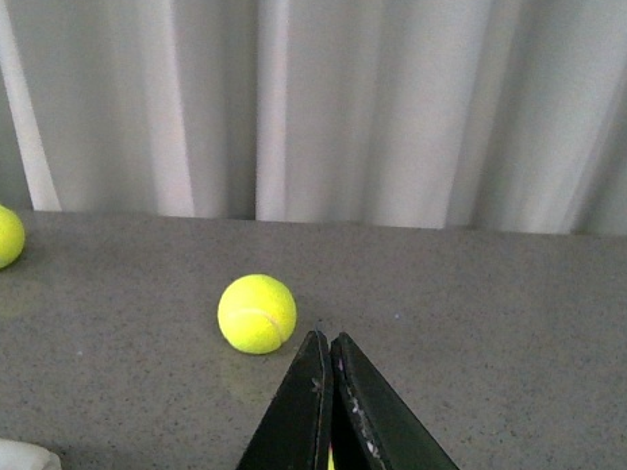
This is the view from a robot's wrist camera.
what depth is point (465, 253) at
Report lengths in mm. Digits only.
631
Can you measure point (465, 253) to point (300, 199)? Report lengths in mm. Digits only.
201
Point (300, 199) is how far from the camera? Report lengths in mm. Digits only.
651
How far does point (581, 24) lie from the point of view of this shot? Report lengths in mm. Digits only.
558
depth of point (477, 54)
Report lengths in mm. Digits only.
550
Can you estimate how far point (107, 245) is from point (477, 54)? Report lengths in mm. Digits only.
445
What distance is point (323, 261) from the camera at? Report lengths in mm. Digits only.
596
